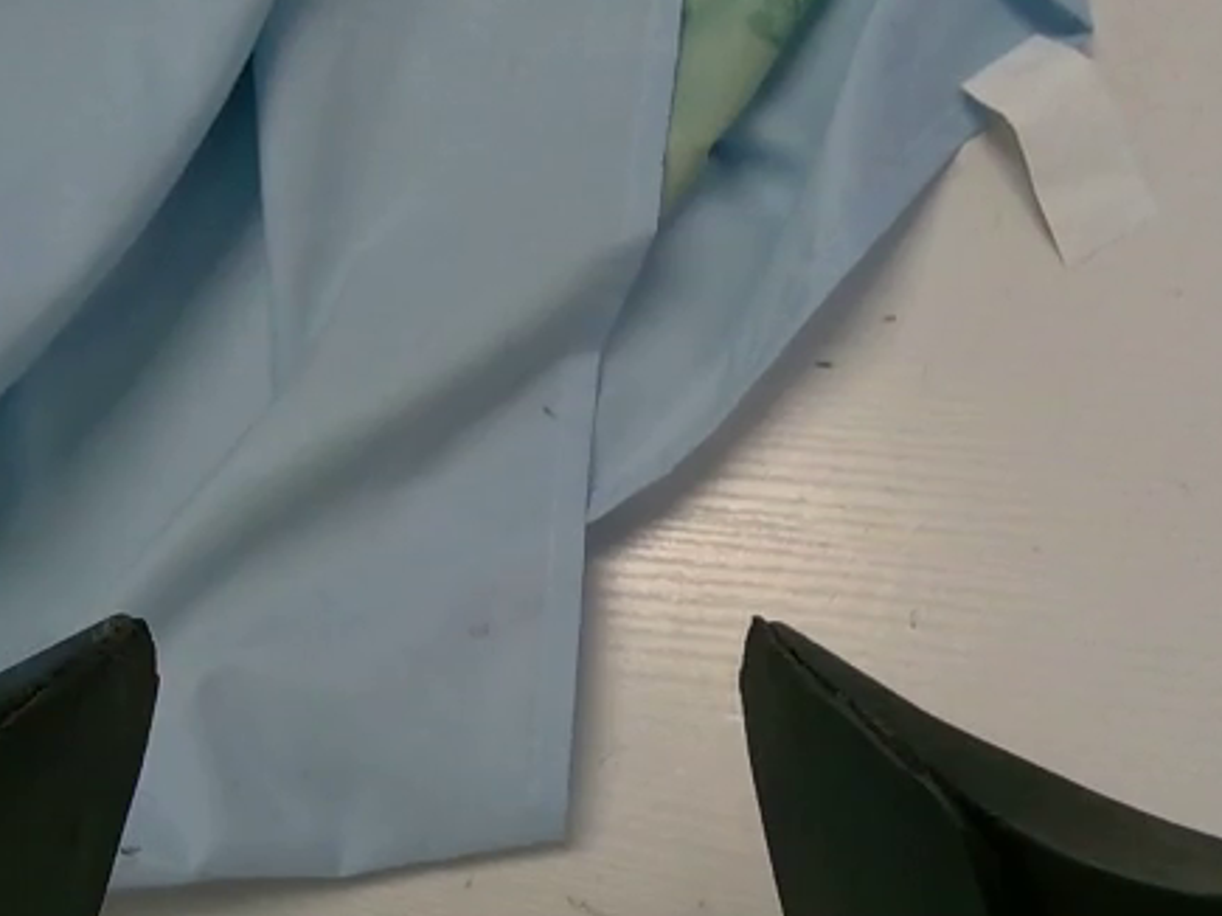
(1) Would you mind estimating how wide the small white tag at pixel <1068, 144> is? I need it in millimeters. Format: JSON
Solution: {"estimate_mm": 31}
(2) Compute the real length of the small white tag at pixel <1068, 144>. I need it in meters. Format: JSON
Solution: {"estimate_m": 0.061}
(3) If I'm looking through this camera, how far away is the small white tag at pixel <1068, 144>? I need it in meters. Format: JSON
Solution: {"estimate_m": 0.297}
